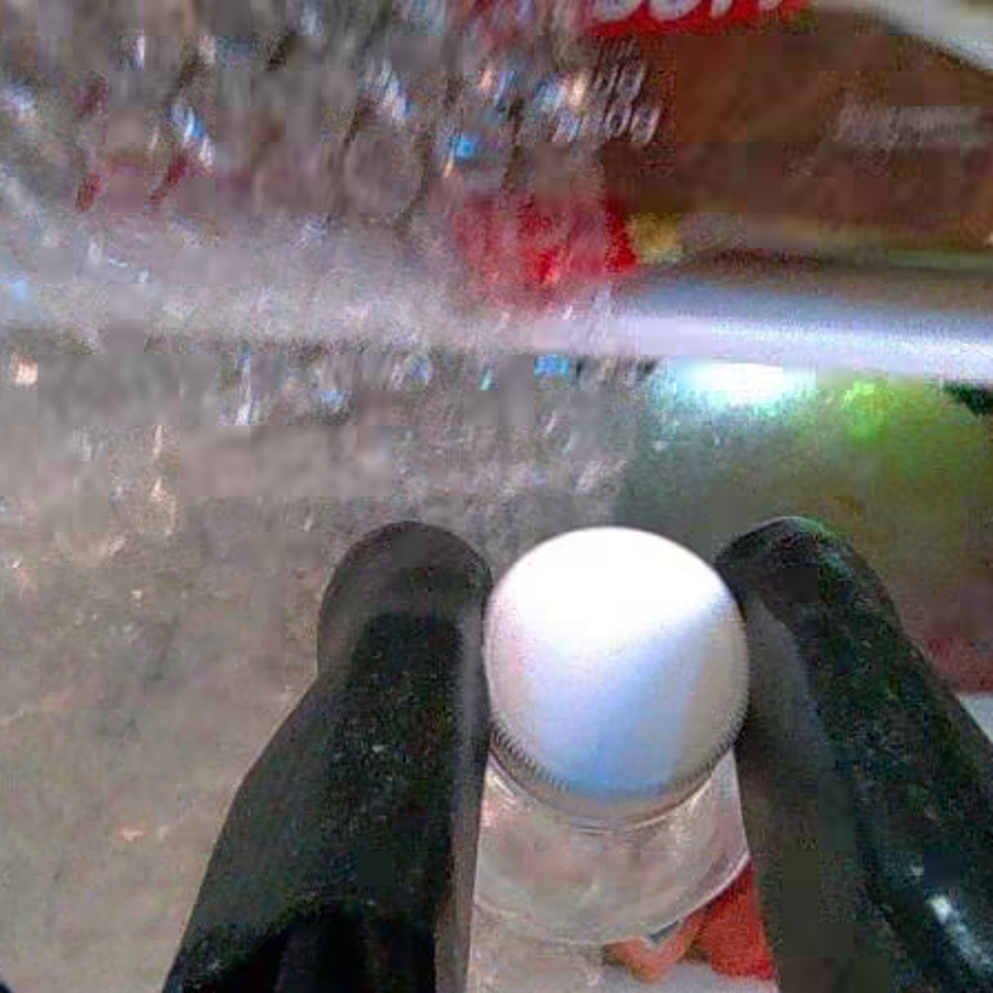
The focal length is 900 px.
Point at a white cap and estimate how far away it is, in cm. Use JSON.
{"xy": [615, 637], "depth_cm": 8.5}
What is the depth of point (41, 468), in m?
0.106
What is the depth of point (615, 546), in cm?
9.1
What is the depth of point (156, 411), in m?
0.110
